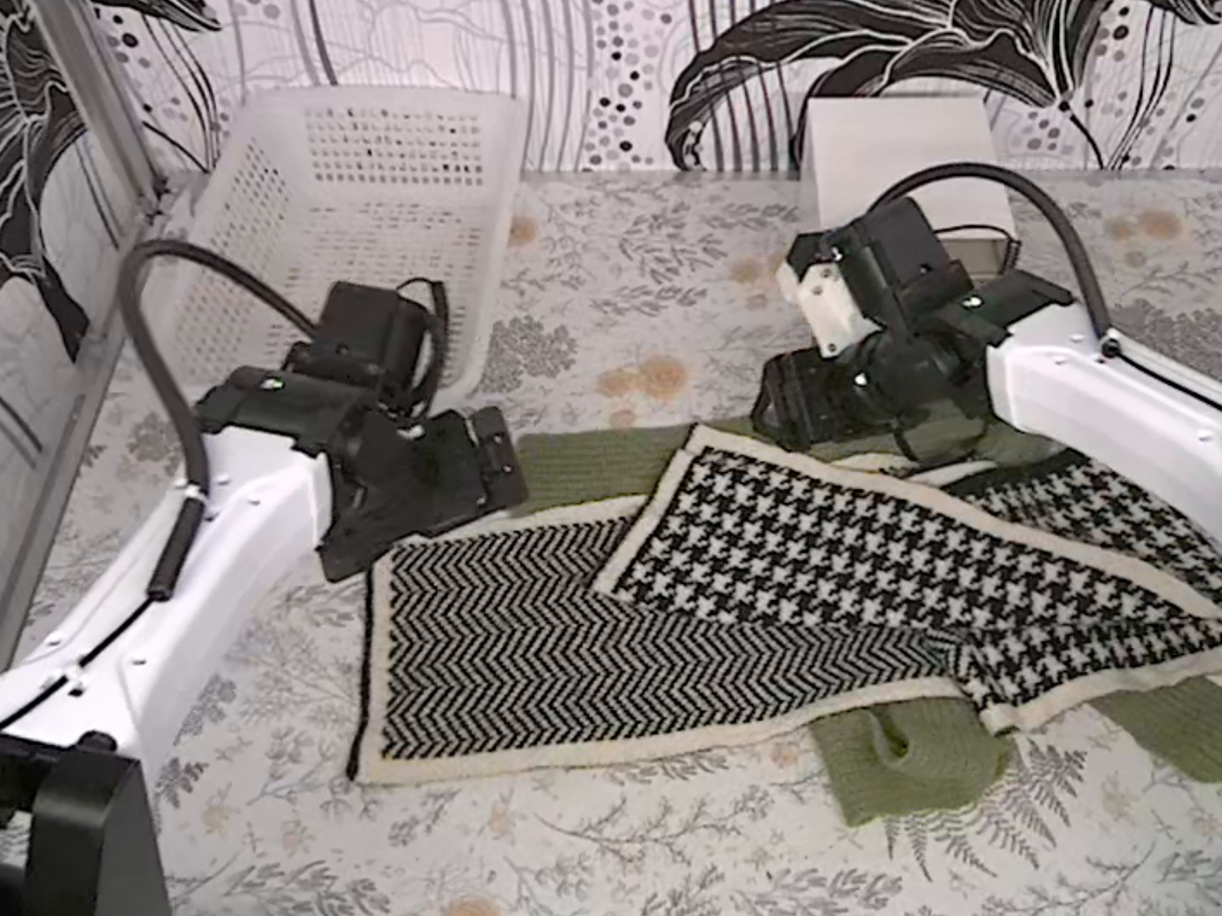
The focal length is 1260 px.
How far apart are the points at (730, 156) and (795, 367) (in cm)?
45.1
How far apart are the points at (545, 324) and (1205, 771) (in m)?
0.623
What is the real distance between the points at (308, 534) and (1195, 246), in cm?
89.5
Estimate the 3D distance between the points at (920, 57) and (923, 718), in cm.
60.2
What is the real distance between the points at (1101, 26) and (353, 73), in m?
0.690
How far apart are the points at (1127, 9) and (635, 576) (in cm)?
66.7
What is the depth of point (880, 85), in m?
1.204
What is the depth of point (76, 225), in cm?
116.0
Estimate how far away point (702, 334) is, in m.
1.115
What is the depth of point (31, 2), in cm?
107.1
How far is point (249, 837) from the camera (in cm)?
85.2
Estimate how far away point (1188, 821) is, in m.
0.850
